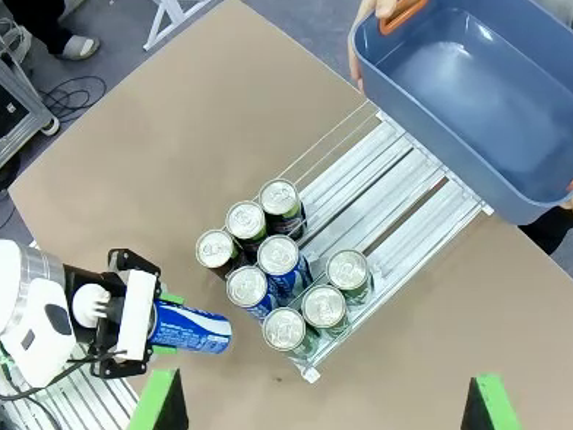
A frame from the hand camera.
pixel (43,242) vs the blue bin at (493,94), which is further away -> It's pixel (43,242).
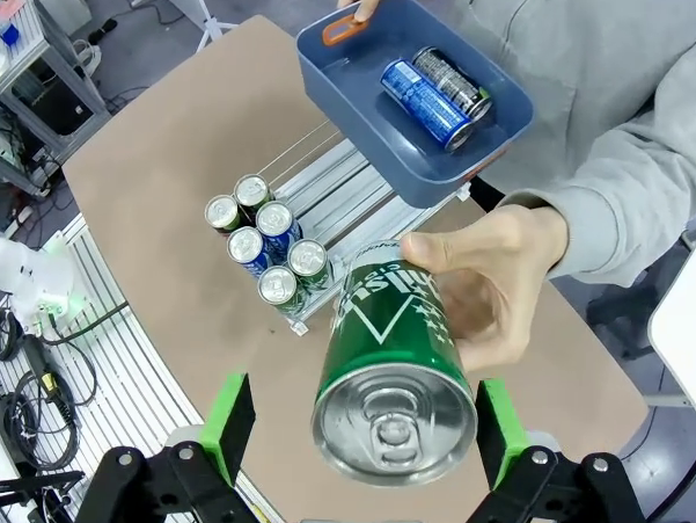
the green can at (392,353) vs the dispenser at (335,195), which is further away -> It's the dispenser.
